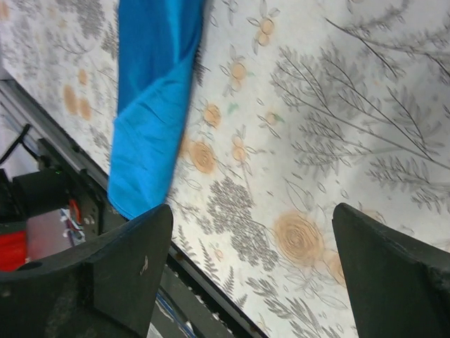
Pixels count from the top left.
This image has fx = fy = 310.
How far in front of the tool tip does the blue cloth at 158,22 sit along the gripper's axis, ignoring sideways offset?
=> Close to 14.4 cm.
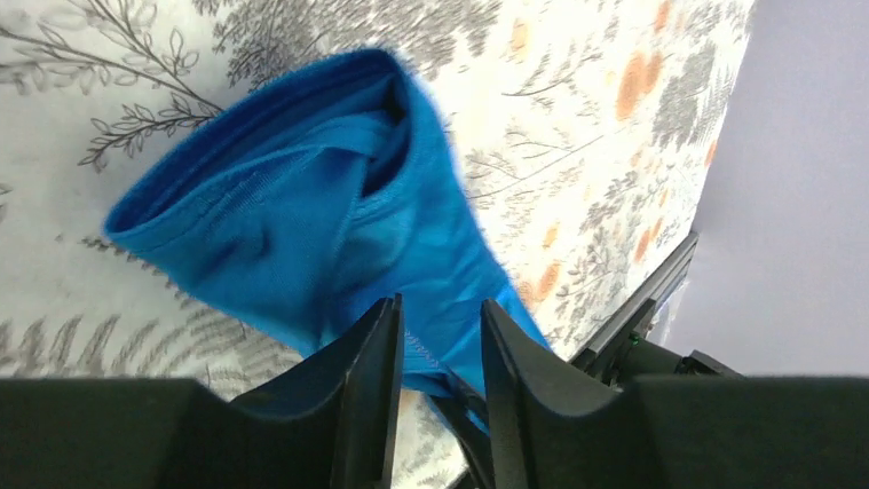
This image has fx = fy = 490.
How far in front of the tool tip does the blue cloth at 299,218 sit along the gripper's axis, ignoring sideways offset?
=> Close to 1.2 cm.
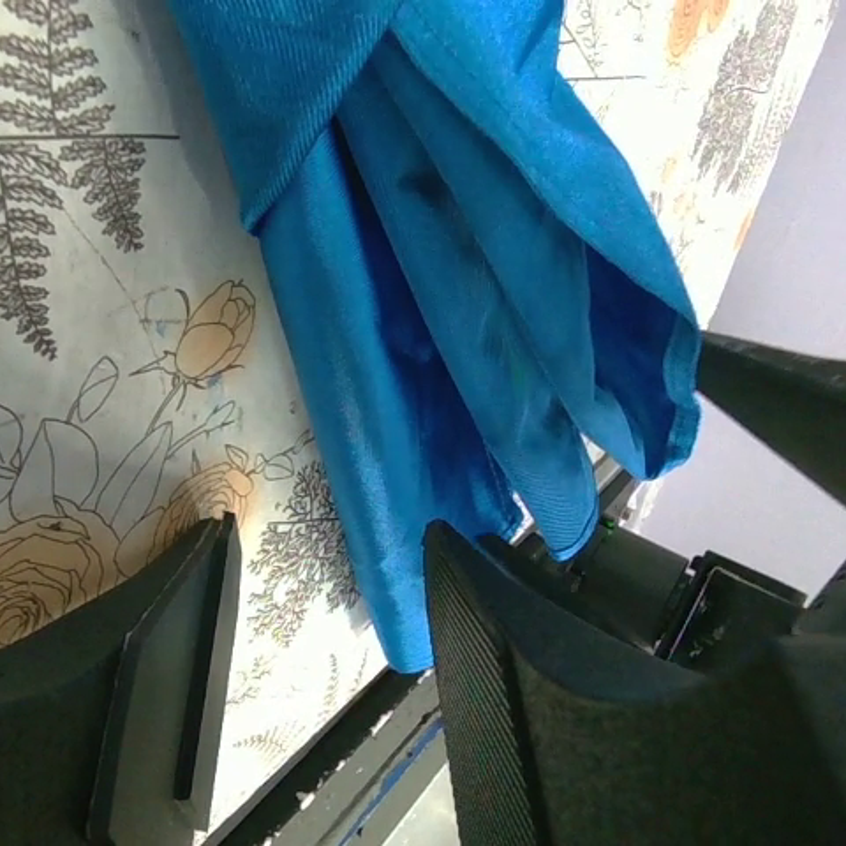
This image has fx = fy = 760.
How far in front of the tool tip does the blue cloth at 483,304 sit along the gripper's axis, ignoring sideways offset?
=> Close to 4.1 cm.
